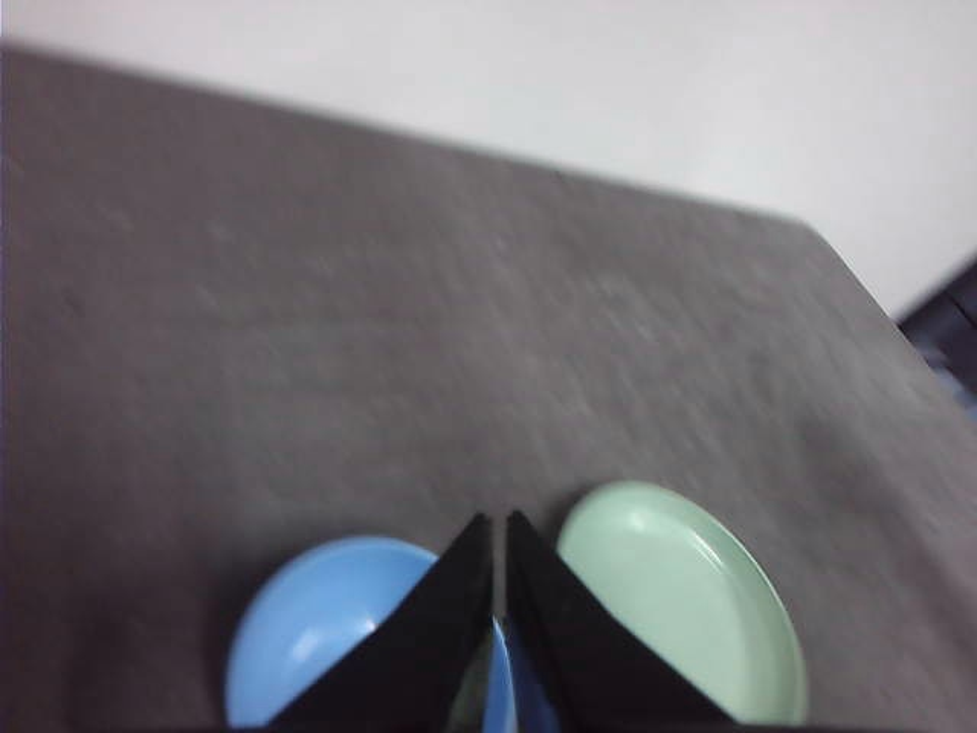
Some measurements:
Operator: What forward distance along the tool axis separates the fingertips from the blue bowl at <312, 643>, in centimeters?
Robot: 18.3
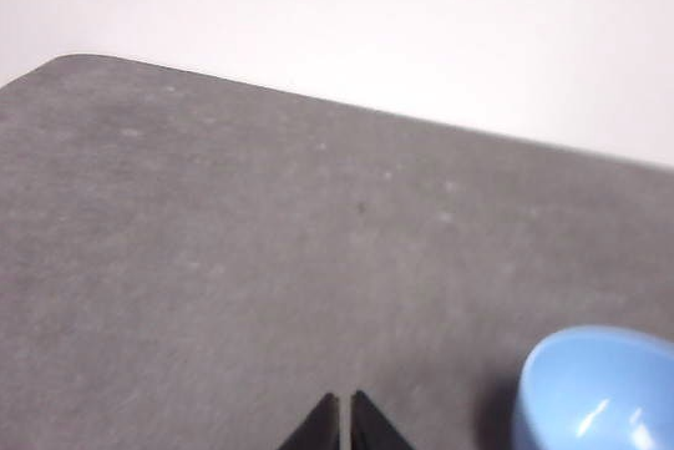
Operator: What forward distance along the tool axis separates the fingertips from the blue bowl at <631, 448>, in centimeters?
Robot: 14.2
